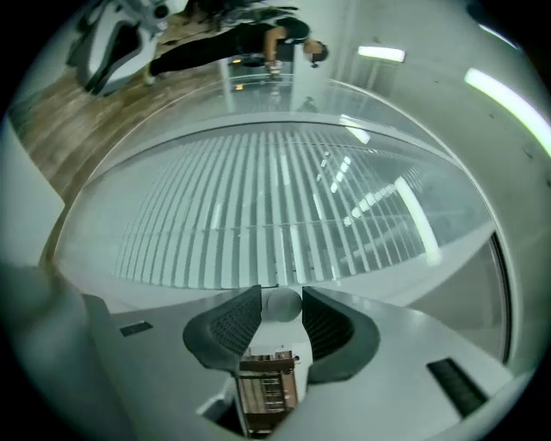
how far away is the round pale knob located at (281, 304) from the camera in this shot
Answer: The range from the camera to the round pale knob located at (281, 304) is 104mm.
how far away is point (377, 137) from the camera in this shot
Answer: The range from the camera to point (377, 137) is 301mm.
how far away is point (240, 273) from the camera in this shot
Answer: The range from the camera to point (240, 273) is 136mm.
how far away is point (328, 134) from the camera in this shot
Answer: The range from the camera to point (328, 134) is 290mm.
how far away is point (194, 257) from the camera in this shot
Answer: The range from the camera to point (194, 257) is 149mm.
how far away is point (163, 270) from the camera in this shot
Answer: The range from the camera to point (163, 270) is 137mm.
